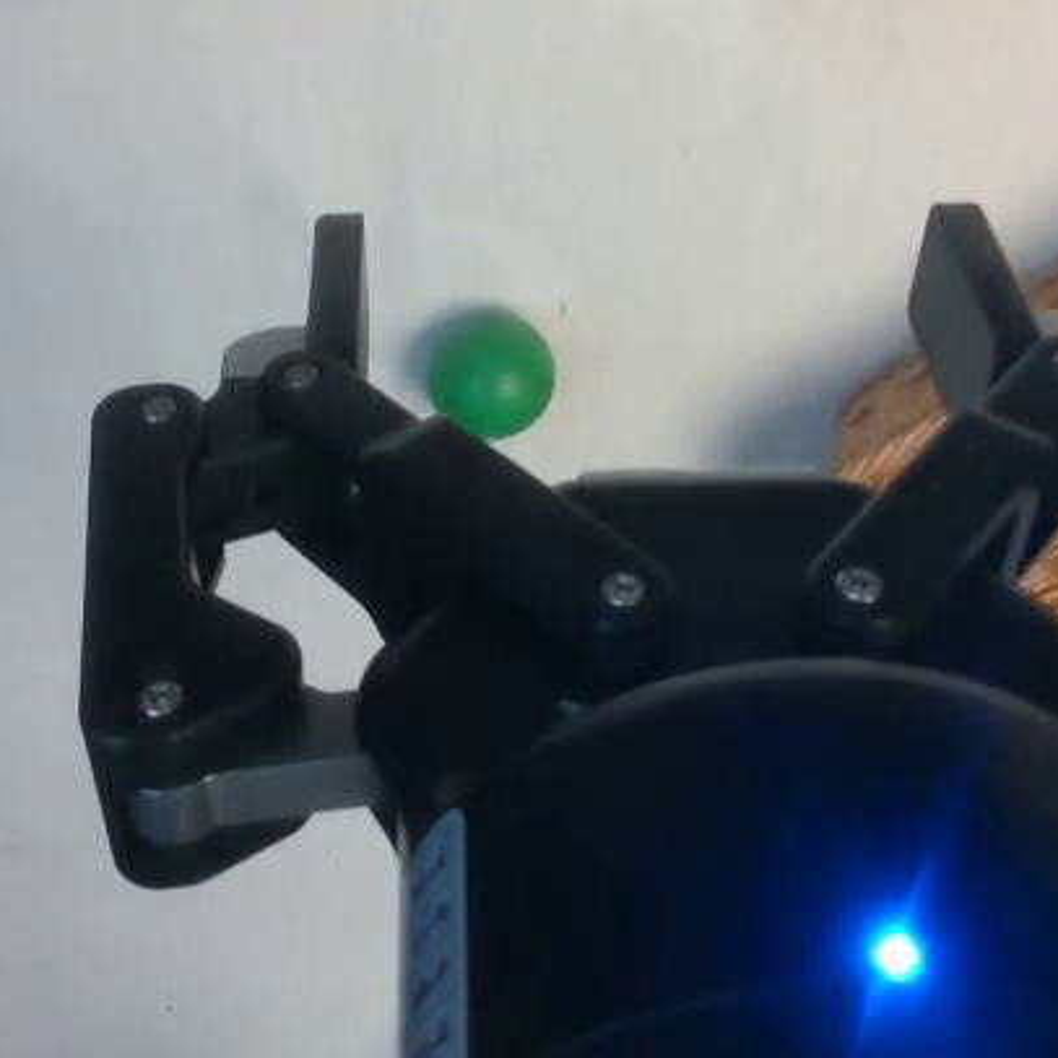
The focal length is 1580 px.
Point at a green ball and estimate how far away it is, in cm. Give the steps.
Pixel: (490, 362)
Edge pixels: (440, 338), (544, 407)
Apparent size = sqrt((544 - 440)**2 + (407 - 338)**2) = 125 px
Actual size ~ 4.2 cm
Depth = focal length * actual size / apparent size = 1580 * 4.2 / 125 = 53.1 cm
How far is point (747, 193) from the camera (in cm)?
52.9
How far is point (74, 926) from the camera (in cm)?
76.0
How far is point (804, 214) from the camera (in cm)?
53.6
